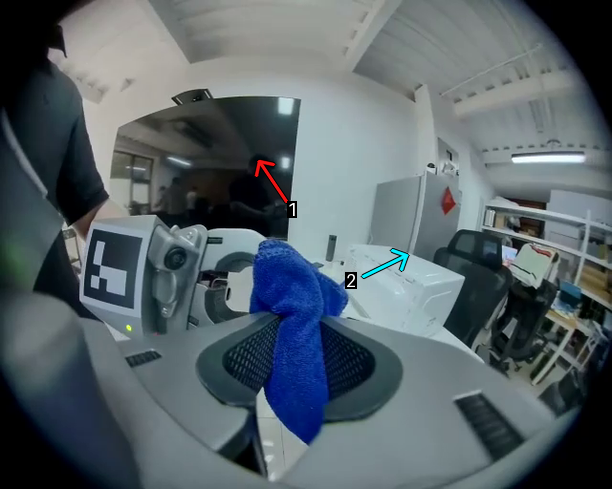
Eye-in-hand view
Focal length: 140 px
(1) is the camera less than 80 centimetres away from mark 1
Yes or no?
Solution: Yes
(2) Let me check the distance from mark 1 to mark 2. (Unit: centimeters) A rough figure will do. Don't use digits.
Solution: Eighty centimetres
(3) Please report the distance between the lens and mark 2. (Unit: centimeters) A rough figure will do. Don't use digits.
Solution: Fifty-nine centimetres
